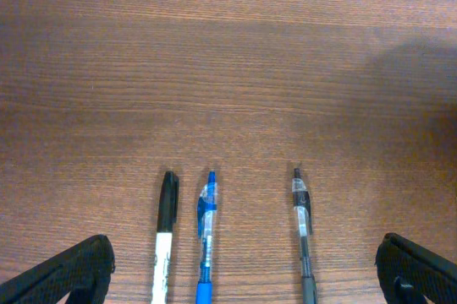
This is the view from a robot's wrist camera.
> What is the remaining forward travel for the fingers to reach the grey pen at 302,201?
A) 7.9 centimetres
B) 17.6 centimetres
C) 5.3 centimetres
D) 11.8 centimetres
D) 11.8 centimetres
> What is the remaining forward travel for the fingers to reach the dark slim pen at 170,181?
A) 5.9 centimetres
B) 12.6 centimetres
B) 12.6 centimetres
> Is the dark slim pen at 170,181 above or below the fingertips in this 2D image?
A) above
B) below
A) above
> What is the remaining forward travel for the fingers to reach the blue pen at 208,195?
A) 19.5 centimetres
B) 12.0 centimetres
B) 12.0 centimetres
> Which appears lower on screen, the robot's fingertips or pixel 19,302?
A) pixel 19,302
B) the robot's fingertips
A) pixel 19,302
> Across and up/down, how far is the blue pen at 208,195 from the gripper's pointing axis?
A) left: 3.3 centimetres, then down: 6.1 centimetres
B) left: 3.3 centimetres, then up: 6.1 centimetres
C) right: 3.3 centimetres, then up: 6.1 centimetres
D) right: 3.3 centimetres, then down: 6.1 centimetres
A) left: 3.3 centimetres, then down: 6.1 centimetres
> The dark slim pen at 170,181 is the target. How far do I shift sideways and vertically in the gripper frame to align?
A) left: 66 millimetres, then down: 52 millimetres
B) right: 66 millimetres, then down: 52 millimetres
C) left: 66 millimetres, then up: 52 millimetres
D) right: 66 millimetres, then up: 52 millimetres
A) left: 66 millimetres, then down: 52 millimetres
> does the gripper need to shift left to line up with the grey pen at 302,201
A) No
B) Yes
A) No
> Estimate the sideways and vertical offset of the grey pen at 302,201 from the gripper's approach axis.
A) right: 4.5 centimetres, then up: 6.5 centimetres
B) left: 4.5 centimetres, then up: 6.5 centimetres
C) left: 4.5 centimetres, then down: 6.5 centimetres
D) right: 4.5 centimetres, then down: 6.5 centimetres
D) right: 4.5 centimetres, then down: 6.5 centimetres
